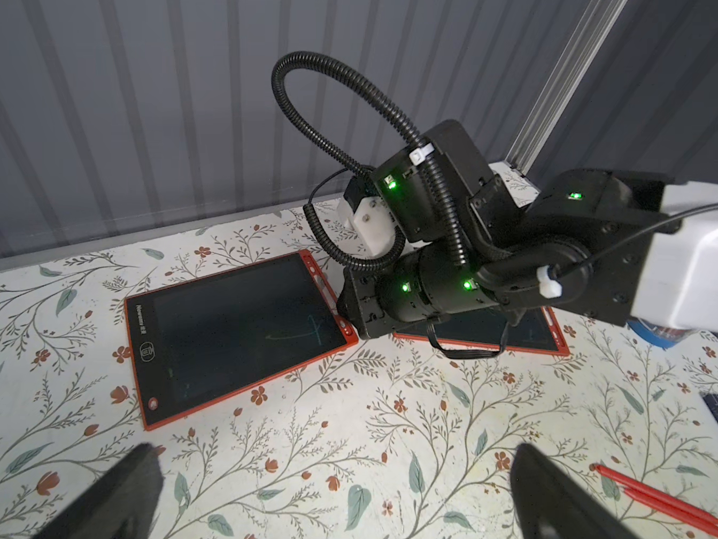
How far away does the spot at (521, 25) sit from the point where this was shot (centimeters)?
approx. 55.5 centimeters
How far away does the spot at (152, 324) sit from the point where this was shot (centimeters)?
approx. 36.7 centimeters
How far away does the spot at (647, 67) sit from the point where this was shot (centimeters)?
approx. 58.2 centimeters
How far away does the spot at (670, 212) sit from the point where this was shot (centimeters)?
approx. 18.1 centimeters
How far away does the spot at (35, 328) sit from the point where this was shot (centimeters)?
approx. 33.8 centimeters
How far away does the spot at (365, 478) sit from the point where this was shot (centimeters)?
approx. 32.7 centimeters
